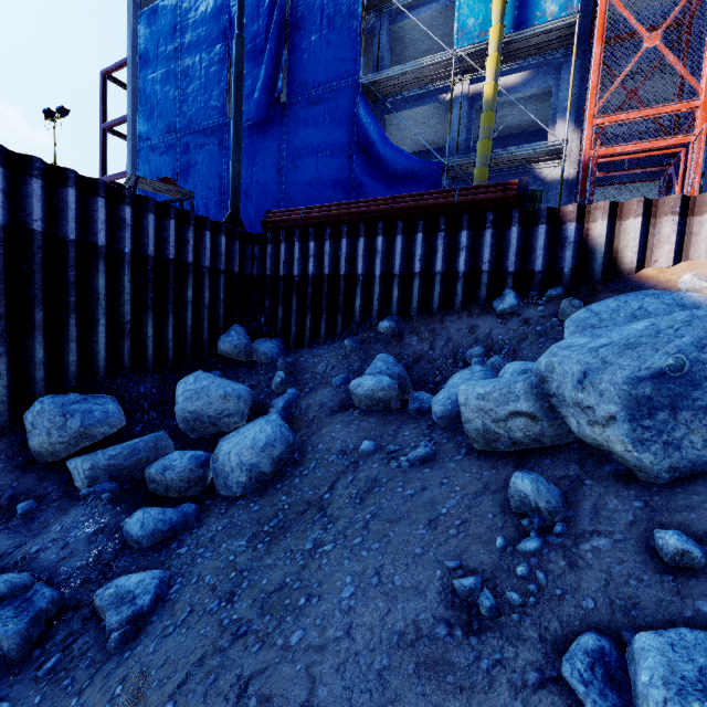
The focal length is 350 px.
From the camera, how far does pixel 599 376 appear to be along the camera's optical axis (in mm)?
2564

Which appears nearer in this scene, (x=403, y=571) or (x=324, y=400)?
(x=403, y=571)

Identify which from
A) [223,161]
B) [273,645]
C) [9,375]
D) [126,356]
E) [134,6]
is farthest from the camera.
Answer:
[134,6]

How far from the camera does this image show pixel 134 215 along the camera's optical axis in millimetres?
7594

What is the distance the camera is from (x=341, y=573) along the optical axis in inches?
107

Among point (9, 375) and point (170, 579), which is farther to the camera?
point (9, 375)

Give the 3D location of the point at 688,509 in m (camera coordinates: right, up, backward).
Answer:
(2.05, -0.95, -2.16)

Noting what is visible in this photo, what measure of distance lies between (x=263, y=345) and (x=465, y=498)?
7177 mm

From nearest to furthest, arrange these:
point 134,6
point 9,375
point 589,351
point 589,351 < point 9,375 < point 134,6

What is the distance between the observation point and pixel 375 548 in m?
2.84

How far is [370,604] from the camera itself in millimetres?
2398

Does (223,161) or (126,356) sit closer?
(126,356)

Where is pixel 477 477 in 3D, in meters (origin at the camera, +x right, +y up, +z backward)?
(1.15, -1.15, -3.26)

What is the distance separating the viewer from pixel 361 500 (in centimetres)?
360

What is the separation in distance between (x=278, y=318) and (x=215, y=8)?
20.3 m

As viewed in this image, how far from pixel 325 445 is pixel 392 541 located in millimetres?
2331

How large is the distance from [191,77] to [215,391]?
73.3 feet

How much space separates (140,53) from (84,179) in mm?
23231

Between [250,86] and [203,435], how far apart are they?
18.6 meters

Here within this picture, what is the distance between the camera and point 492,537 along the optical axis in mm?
2547

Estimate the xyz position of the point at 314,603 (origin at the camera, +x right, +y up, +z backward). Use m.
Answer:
(-0.29, -1.83, -2.59)

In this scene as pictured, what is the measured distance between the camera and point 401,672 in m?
2.00

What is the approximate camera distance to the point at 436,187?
13.9 m
